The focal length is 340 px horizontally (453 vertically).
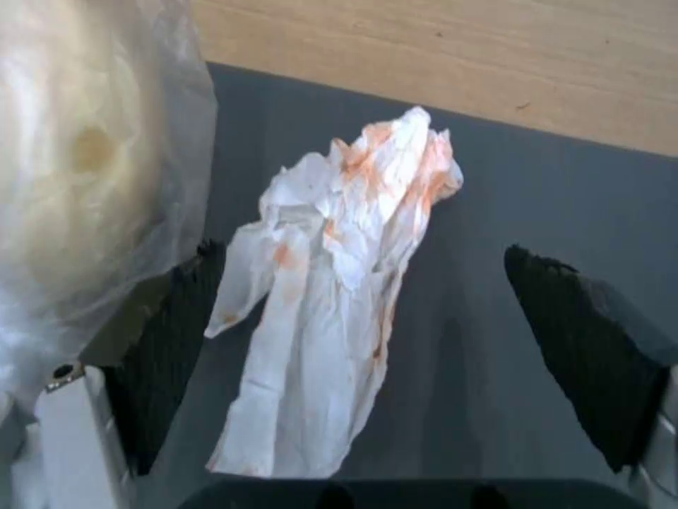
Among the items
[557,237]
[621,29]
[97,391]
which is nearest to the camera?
[97,391]

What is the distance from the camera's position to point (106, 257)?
88 millimetres

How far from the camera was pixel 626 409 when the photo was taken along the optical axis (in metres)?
0.076

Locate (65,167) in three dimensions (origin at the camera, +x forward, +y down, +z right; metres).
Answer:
(0.077, -0.014, -0.062)

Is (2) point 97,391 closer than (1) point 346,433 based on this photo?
Yes

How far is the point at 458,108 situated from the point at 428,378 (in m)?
0.126

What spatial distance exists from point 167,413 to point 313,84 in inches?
5.63

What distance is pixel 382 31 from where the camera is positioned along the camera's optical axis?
0.221 metres

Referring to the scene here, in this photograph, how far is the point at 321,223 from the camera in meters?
0.129

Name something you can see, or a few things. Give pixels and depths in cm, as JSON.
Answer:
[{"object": "crumpled white tissue", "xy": [331, 312], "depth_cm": 11.9}]

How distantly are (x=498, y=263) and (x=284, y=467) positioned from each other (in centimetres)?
11.6

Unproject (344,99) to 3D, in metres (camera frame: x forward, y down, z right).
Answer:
(0.186, -0.062, 0.002)

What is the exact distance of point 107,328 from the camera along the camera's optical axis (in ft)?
0.262

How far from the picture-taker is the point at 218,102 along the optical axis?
0.168 meters

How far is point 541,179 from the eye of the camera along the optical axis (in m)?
0.188

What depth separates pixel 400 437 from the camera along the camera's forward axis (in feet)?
0.401

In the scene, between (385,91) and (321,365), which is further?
(385,91)

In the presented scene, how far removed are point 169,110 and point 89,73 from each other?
2.5 cm
